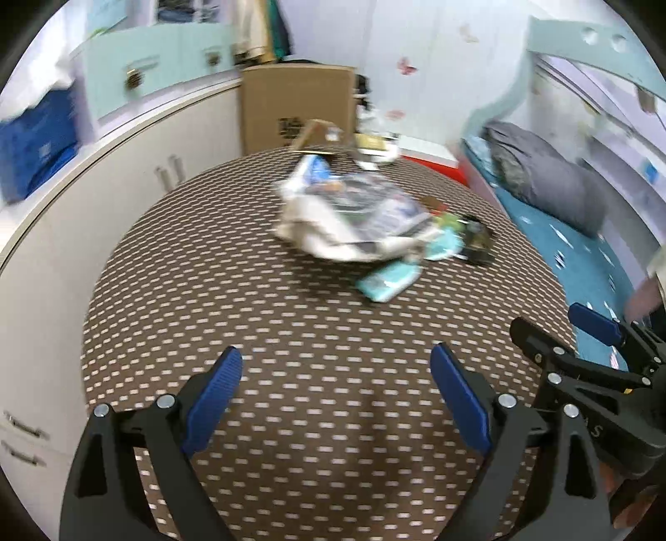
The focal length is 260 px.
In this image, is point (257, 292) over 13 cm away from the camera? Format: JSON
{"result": true}
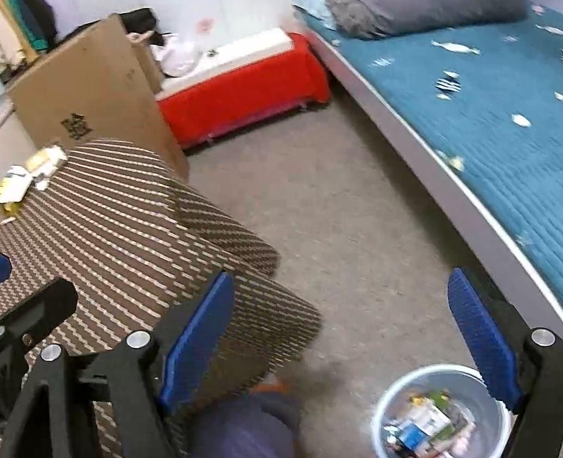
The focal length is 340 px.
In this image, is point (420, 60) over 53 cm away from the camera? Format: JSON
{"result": true}
